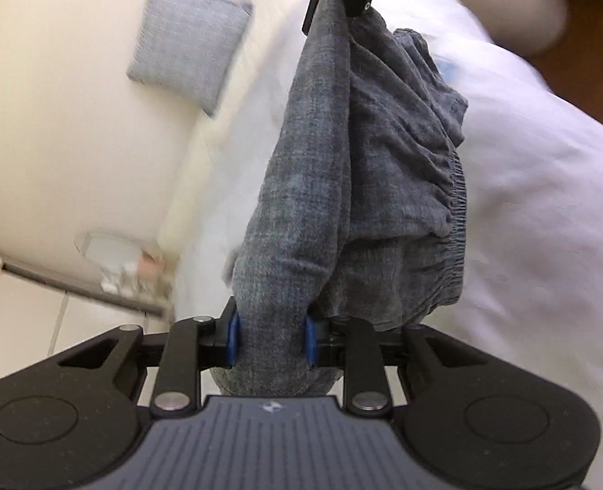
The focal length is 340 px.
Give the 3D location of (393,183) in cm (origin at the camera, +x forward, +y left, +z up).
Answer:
(15.5, -4.4, 2.9)

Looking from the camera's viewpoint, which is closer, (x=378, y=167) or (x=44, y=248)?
(x=378, y=167)

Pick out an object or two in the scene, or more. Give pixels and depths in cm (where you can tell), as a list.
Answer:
- white bed (550,187): 21.7 cm
- grey knit garment (350,187)
- wooden floor (586,65)
- grey cushion (187,47): 94.1 cm

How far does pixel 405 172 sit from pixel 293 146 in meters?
0.070

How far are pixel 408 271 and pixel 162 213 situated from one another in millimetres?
1692

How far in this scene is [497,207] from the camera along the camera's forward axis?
0.264m

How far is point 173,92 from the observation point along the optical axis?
3.857 feet

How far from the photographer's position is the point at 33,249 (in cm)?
179.4

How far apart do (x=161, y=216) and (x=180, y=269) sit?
0.303m

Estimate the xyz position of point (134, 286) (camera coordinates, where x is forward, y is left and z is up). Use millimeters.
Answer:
(2093, 1131, -296)

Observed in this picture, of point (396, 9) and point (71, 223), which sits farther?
point (71, 223)

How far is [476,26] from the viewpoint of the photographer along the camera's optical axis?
1.669 feet

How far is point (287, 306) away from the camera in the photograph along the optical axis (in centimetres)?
12.1

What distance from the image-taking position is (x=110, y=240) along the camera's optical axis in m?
1.805

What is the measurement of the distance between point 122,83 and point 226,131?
0.511m

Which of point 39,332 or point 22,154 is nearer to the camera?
point 22,154

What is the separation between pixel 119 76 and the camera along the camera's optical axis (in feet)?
3.571

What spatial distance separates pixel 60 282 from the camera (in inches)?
77.70
